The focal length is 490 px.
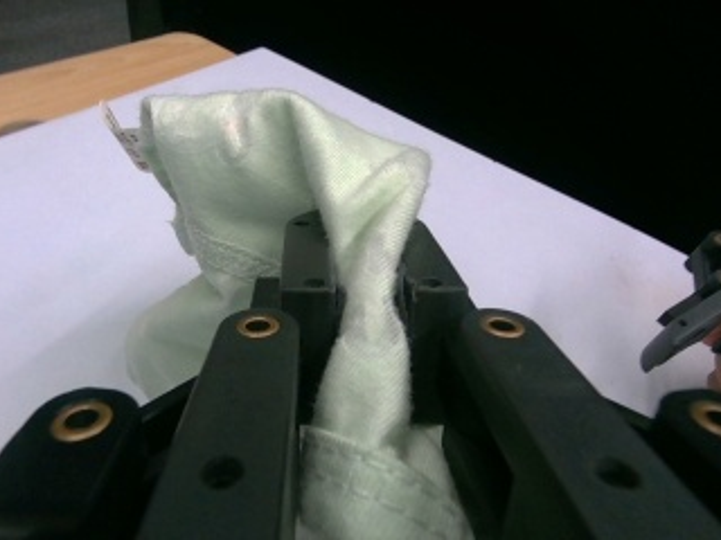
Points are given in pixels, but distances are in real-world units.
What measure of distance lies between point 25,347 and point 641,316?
36.4 cm

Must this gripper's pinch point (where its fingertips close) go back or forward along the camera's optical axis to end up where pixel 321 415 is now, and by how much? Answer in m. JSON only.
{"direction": "back", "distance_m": 0.036}

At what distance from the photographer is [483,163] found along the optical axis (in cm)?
44.9

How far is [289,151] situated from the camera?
10.5cm

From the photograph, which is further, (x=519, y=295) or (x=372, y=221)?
(x=519, y=295)

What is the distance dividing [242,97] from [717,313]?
0.193 metres

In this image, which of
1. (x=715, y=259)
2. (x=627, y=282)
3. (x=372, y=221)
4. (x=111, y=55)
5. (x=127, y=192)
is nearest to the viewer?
(x=372, y=221)

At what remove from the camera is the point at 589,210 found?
17.46 inches

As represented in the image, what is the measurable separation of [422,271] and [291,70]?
0.439m

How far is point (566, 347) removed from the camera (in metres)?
0.300

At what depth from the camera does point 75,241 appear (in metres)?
0.242

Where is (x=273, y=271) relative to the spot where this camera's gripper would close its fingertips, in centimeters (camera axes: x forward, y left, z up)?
(0.5, 2.1, 0.6)

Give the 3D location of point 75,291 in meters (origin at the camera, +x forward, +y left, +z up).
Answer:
(0.220, 0.136, -0.010)

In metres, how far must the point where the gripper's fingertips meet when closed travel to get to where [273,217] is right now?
0.028

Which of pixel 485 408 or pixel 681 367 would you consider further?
pixel 681 367

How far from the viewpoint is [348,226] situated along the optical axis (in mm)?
97

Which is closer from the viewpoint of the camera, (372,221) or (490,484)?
(490,484)

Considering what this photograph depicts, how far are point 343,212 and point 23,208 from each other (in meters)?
0.234

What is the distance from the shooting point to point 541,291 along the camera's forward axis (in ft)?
1.092

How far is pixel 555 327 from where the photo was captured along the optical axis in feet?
1.015

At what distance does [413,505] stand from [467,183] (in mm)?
367

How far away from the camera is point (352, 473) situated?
68mm

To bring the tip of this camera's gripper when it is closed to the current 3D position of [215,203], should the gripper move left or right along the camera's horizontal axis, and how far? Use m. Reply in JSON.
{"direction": "left", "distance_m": 0.034}

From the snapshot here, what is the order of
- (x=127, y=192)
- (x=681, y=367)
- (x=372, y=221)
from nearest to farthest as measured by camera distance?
(x=372, y=221), (x=127, y=192), (x=681, y=367)

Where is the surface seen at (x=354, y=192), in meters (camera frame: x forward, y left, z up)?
(0.100, 0.001, 0.016)

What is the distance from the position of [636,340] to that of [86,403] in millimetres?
338

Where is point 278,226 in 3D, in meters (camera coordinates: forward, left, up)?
(0.116, 0.020, 0.011)
